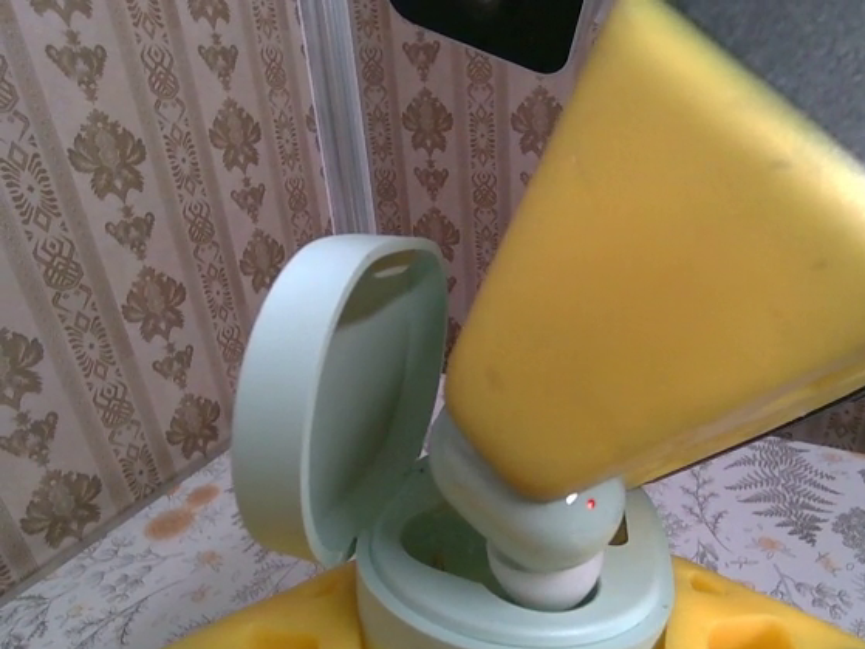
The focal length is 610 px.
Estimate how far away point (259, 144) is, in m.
0.654
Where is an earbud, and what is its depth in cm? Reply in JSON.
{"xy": [542, 535], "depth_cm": 5.6}
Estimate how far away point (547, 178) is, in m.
0.047
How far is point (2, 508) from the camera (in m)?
0.482
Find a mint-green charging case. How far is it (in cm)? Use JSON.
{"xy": [511, 643], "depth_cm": 5.8}
